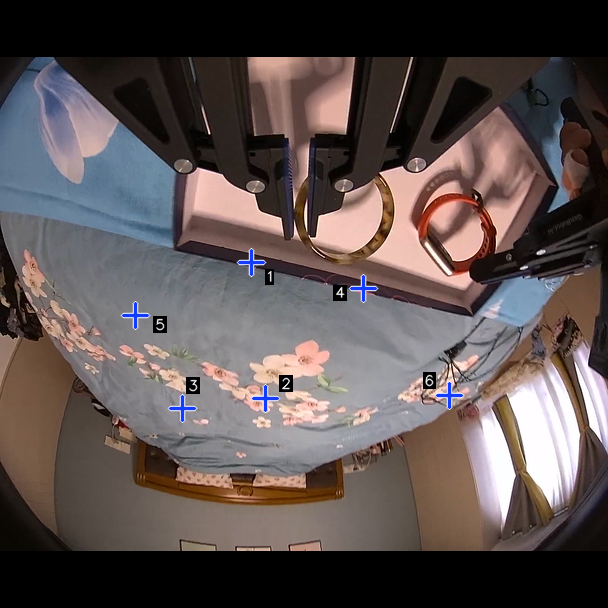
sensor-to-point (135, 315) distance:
12.8 inches.
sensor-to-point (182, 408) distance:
25.8 inches.
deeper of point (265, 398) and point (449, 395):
Point (449, 395).
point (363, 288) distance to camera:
6.9 inches.
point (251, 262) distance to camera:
6.0 inches.
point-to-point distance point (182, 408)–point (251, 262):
30.4 inches.
